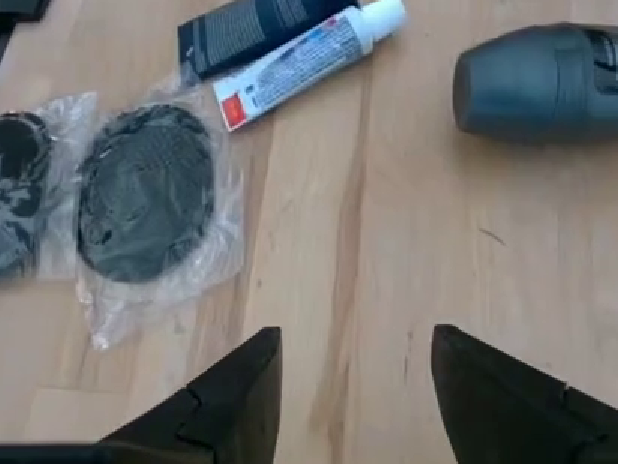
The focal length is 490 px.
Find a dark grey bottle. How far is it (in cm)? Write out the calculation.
Pixel: (564, 81)
Edges: (599, 26), (599, 138)
Size in the image = 138 - 26 = 112 px
Actual size ~ 4.2 cm
Distance = focal length * actual size / size in the image = 490 * 4.2 / 112 = 18.4 cm
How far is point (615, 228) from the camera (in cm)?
19.5
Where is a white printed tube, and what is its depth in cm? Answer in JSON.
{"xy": [333, 44], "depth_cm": 23.1}
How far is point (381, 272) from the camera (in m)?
0.21
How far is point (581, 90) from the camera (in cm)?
17.9
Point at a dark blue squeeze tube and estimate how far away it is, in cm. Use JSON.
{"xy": [227, 36], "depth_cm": 25.2}
